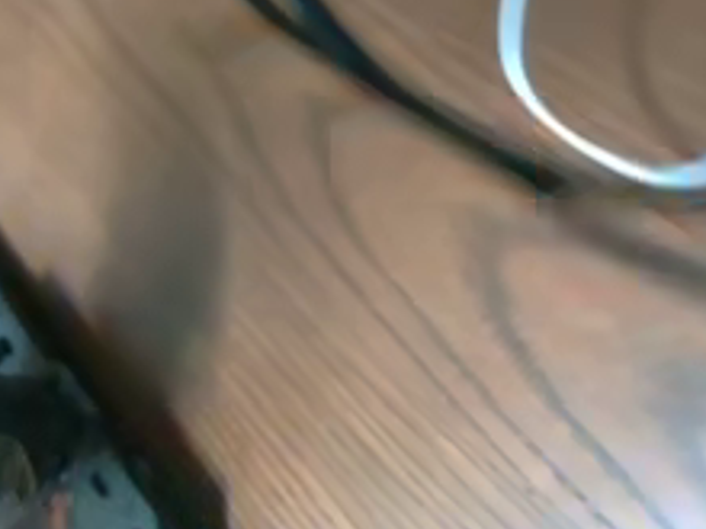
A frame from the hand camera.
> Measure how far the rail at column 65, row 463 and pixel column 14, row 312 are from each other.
0.100 m
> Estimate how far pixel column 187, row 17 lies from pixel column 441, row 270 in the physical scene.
0.227 m
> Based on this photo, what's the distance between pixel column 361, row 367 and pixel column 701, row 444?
0.142 m
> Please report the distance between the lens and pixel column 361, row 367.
0.414 m
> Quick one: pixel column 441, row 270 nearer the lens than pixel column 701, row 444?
No
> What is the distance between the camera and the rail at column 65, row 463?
0.480 m
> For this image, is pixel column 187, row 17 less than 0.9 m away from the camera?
Yes
